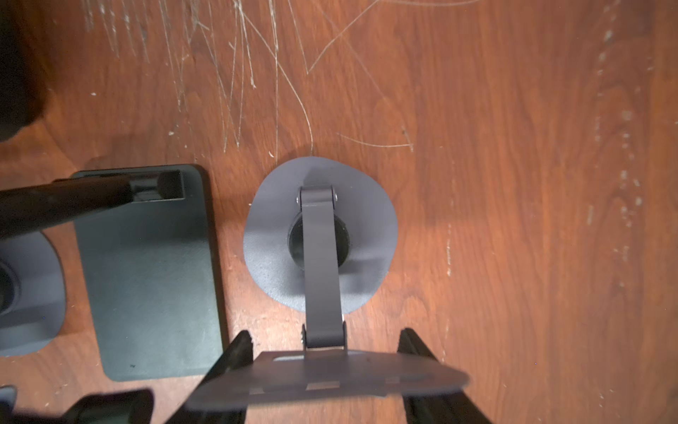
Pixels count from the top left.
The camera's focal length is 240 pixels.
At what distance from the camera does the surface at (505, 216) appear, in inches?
About 5.7 in.

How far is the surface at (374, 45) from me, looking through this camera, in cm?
About 12.9 cm.

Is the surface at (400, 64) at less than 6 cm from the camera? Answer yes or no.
No.

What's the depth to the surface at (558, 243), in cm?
About 14.9 cm.

